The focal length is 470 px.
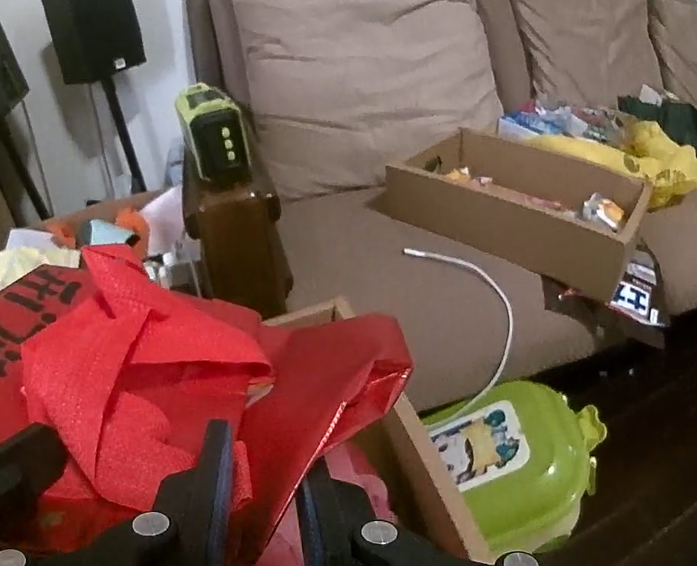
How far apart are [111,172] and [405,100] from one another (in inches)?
29.50

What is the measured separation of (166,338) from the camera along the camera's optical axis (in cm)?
15.4

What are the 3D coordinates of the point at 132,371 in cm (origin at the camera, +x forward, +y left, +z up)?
(13.9, 7.0, -2.9)

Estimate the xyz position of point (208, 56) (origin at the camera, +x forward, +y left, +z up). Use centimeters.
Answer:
(96.3, 30.1, 53.2)

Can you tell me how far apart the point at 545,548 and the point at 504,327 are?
0.962 feet

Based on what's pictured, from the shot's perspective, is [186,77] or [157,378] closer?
[157,378]

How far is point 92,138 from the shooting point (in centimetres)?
101.0

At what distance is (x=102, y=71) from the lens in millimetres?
798

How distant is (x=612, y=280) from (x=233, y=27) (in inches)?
31.84

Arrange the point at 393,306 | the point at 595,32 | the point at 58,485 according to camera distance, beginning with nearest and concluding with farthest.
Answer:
the point at 58,485 < the point at 393,306 < the point at 595,32

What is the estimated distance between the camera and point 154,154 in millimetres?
1094

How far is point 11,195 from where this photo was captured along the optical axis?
0.922 m

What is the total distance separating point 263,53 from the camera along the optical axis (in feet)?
2.547

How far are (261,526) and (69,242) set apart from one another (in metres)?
0.774

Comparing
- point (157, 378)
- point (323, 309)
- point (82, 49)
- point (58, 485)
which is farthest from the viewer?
point (82, 49)

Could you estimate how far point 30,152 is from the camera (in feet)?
3.076

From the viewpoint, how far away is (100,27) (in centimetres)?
75.0

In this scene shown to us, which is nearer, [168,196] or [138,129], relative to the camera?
[168,196]

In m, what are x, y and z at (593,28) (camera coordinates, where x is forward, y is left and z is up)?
(0.971, -0.670, 0.657)

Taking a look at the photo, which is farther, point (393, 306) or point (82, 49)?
point (82, 49)

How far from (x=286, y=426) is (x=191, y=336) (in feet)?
0.192

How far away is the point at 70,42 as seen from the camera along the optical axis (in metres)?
0.747

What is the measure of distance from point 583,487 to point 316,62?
771 mm
